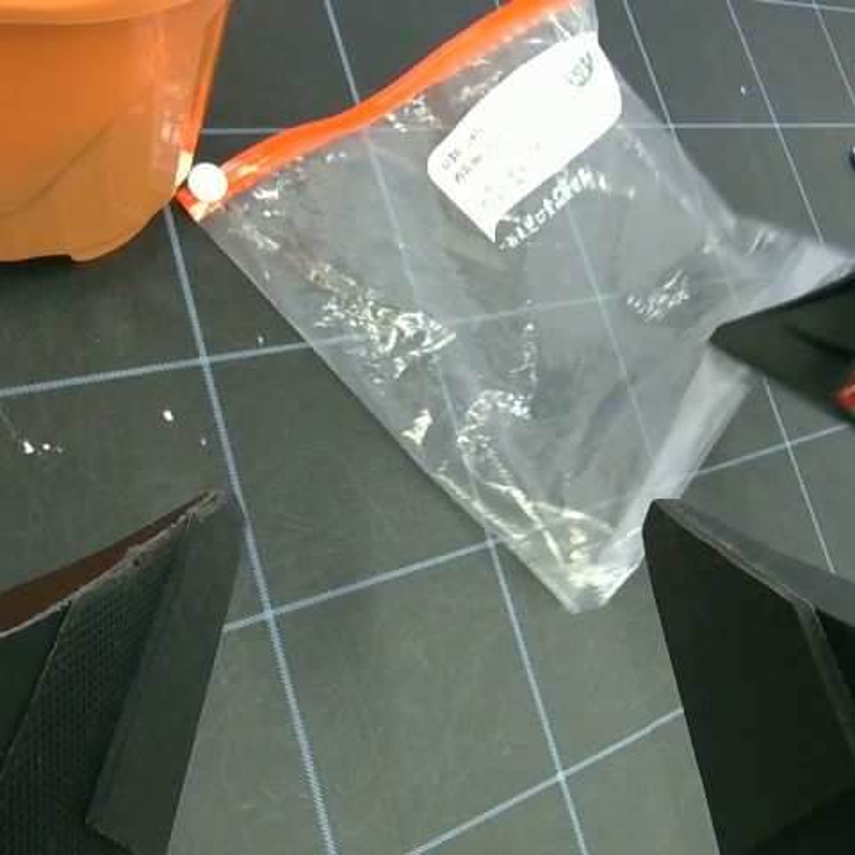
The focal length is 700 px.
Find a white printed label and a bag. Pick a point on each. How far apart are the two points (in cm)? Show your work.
White printed label: at (560, 98), depth ~ 37.4 cm
Bag: at (494, 244), depth ~ 36.8 cm
Difference across the image ~ 8.8 cm
Depth difference = 37.4 - 36.8 = 0.6 cm
Distance = sqrt(difference across the image**2 + depth difference**2) = sqrt(8.8**2 + 0.6**2) = 8.8 cm
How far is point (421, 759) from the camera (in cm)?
28.8
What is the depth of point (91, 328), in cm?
27.7
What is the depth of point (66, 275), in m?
0.28
